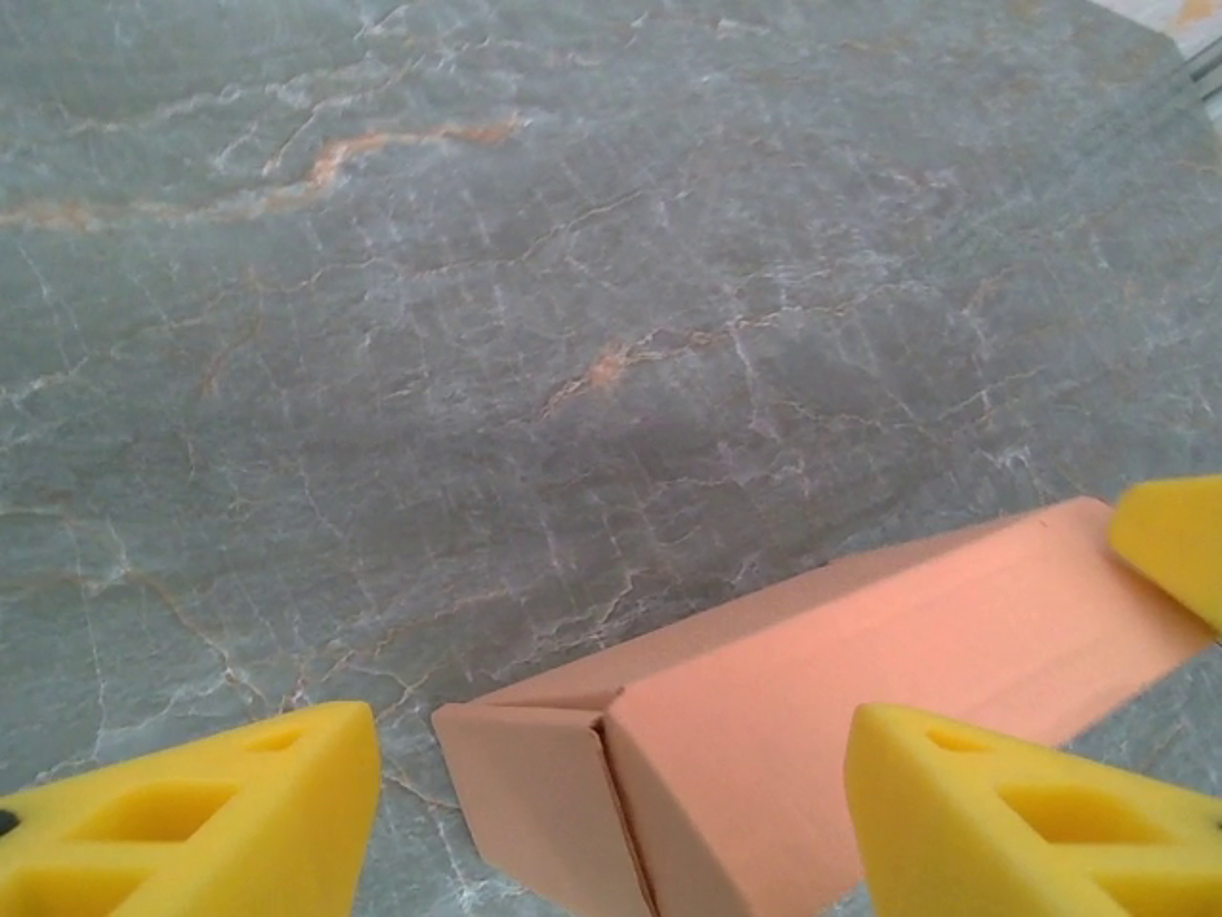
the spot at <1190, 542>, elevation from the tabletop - 0.13 metres
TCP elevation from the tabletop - 0.12 metres
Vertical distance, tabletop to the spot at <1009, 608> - 0.11 metres
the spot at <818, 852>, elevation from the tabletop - 0.12 metres
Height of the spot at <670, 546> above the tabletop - 0.00 metres
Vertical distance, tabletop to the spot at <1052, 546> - 0.11 metres
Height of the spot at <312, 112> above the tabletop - 0.00 metres
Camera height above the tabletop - 0.22 metres
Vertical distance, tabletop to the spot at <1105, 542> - 0.11 metres
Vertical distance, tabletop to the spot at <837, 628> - 0.11 metres
